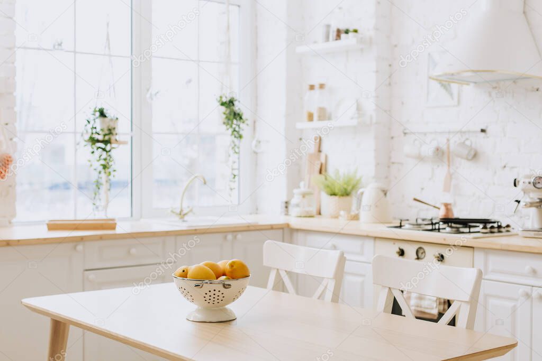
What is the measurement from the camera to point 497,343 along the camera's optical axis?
167cm

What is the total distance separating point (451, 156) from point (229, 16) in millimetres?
1903

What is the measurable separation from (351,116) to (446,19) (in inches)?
32.4

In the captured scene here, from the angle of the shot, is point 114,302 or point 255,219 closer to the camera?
point 114,302

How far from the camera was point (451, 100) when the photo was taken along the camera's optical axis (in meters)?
3.80

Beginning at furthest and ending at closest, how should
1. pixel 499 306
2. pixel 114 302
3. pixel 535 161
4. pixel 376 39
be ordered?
pixel 376 39 → pixel 535 161 → pixel 499 306 → pixel 114 302

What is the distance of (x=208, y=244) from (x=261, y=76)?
1.60 meters

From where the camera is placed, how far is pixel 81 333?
3145 millimetres

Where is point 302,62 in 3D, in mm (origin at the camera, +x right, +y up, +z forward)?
(224, 844, 4586)

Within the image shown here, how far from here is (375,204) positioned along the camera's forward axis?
3.80 metres

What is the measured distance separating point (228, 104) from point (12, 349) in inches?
84.2

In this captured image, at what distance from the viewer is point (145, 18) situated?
417cm

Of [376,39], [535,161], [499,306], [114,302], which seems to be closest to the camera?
[114,302]

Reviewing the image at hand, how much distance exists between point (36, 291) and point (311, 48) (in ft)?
7.76

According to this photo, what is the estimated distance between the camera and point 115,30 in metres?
4.06

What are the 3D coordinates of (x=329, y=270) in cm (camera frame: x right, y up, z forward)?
(22, -34, 241)

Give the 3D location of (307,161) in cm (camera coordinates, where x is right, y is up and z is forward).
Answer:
(25, 13, 450)

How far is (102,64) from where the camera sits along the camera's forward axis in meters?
3.98

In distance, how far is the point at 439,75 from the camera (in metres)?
3.40

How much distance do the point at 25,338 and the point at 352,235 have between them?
5.69ft

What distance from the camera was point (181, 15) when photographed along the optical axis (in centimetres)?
434

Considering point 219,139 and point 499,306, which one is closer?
point 499,306

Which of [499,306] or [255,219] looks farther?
[255,219]
